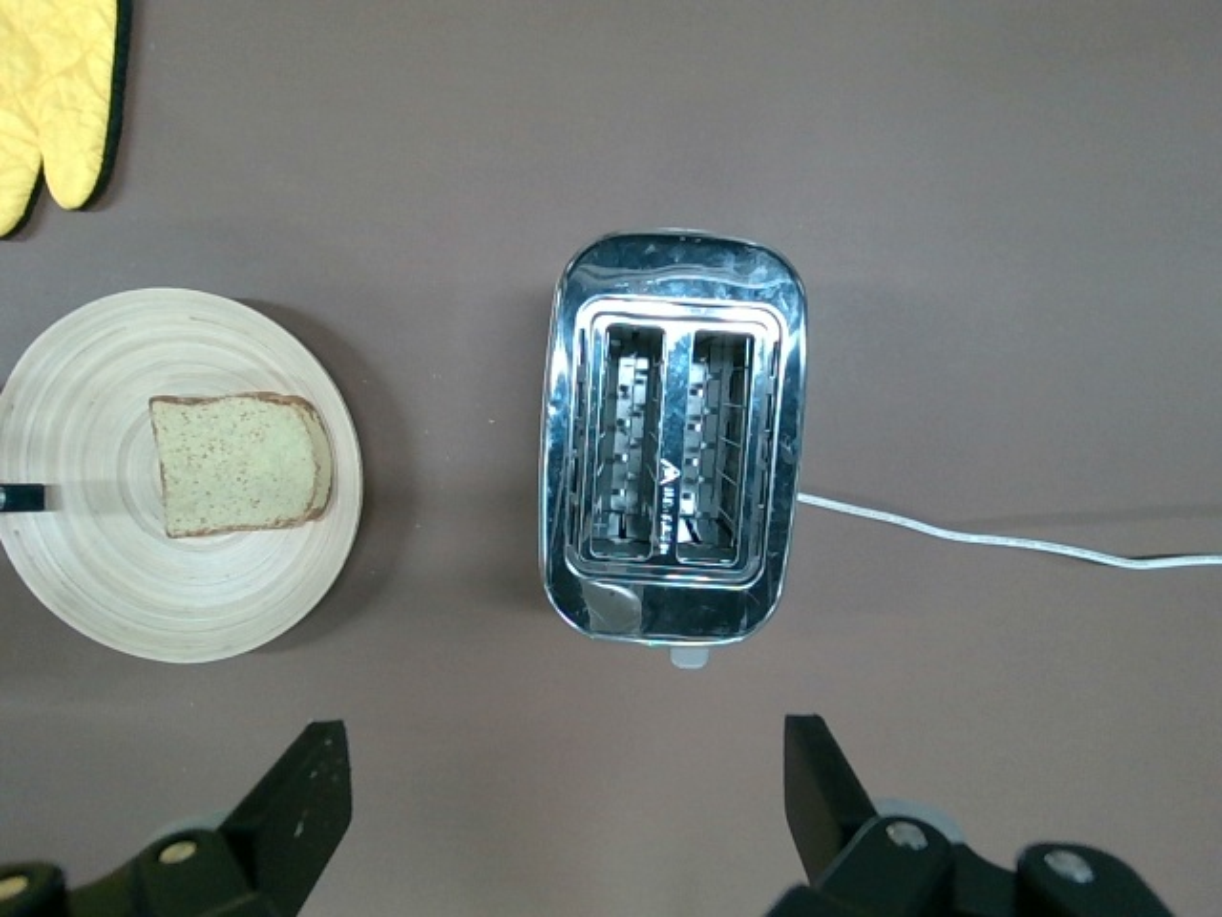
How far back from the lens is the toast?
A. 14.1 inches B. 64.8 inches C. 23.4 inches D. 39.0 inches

C.

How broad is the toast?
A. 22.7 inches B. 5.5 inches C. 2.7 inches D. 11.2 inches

B.

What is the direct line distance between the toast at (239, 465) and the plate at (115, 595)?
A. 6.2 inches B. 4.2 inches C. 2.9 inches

A.

